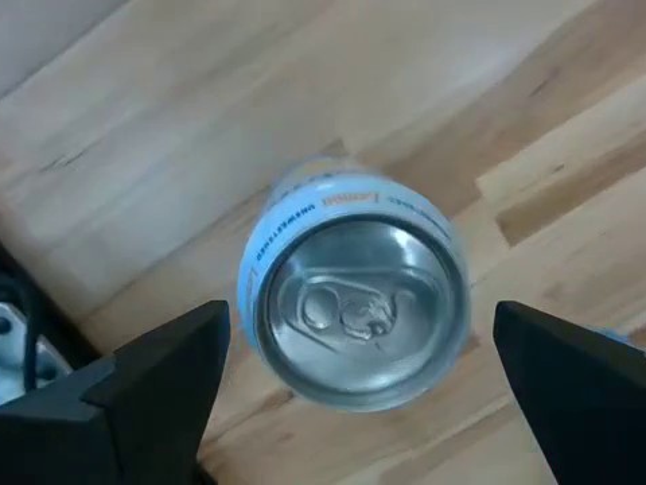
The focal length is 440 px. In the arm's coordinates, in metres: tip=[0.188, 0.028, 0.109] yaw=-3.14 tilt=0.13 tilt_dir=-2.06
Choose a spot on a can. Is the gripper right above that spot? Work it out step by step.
Can: at (354, 288)
Where the gripper would land: (368, 322)
Offset right in the image ≈ -0.004 m
Offset up in the image ≈ 0.009 m
Image right, in the arm's axes = (cos(yaw), sin(yaw)) = (cos(-3.14), sin(-3.14)) = (-1.000, -0.002)
Image up, in the arm's axes = (-sin(yaw), cos(yaw)) = (0.002, -1.000)
Move = offset right × image right + offset up × image up = -0.004 × (-1.000, -0.002) + 0.009 × (0.002, -1.000) = (0.004, -0.009) m
Goal = tip + move = (0.188, 0.028) + (0.004, -0.009) = (0.192, 0.019) m
Length of the move = √(0.004² + (-0.009)²) = 0.010 m
Lined up (within 0.02 m)? 0.010 < 0.02, so yes
